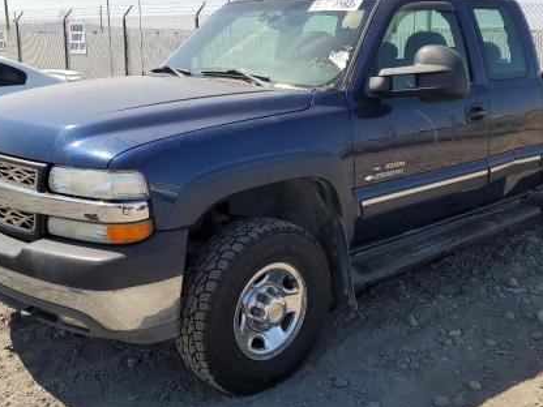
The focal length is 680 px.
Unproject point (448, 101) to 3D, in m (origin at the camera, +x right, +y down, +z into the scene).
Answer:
(1.06, -0.62, 4.00)

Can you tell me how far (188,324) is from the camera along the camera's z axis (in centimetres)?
301

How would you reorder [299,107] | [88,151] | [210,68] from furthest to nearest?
[210,68]
[299,107]
[88,151]

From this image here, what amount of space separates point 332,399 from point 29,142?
5.98 ft

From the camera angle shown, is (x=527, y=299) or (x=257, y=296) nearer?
(x=257, y=296)

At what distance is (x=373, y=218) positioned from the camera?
12.3ft

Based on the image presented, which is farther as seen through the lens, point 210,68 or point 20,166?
point 210,68

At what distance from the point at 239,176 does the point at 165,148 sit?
36cm

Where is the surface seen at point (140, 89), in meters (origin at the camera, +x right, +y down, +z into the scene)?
(-0.70, -0.61, 3.66)

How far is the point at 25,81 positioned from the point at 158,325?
6.24 meters

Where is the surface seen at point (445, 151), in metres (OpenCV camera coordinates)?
(1.05, -0.31, 4.04)

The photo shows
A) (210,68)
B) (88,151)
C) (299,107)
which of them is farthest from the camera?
(210,68)

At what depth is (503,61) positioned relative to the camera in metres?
4.59

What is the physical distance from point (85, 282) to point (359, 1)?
2265mm

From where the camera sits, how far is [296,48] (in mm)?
3889

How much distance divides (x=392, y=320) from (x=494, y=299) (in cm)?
80

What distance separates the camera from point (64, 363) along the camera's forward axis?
3.63 meters

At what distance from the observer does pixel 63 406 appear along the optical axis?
3.26m

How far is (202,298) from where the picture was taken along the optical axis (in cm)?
297

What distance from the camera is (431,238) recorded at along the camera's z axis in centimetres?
419

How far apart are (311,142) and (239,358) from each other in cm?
107

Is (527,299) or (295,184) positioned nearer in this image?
(295,184)

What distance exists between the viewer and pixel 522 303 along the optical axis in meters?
4.37
